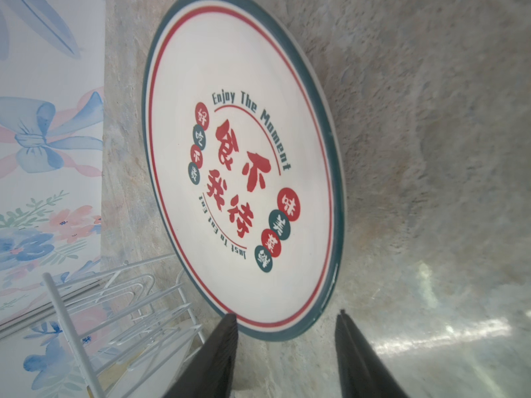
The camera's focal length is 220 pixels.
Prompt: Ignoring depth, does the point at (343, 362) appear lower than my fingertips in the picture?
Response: Yes.

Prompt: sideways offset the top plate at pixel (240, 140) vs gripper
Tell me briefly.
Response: Probably 0.03 meters to the left.

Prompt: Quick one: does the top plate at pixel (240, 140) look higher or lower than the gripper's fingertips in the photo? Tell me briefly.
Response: The top plate at pixel (240, 140) is higher in the photo.

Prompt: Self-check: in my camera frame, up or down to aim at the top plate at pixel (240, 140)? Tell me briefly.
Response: Up, in the image.

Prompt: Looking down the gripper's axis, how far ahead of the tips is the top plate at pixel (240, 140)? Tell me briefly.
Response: Estimated 0.09 meters.

